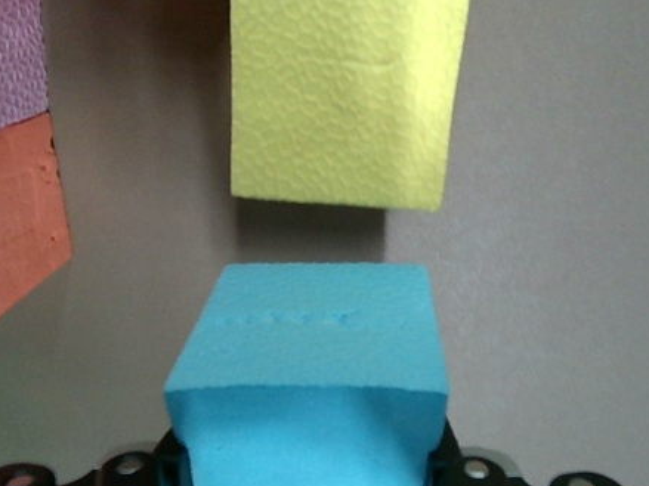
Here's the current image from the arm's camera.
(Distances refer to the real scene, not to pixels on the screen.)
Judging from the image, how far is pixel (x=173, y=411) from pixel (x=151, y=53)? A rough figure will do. 138 millimeters.
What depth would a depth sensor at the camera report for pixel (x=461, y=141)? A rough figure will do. 209 millimeters.
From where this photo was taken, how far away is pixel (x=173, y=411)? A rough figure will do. 124 millimeters.
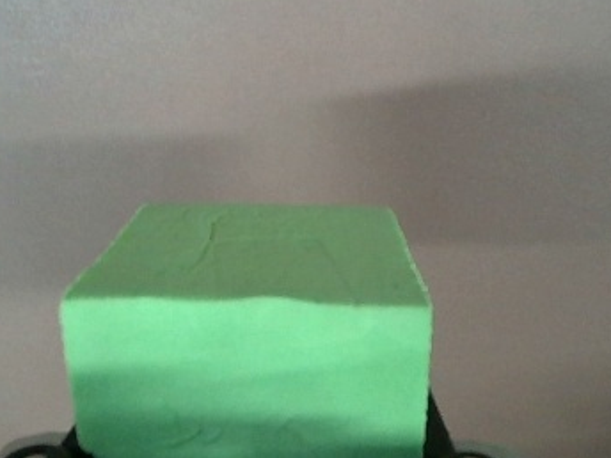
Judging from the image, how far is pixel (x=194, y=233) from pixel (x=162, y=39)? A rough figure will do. 139 millimeters.
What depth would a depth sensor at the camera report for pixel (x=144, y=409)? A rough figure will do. 116 millimeters.
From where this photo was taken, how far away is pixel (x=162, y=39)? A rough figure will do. 252 millimeters.
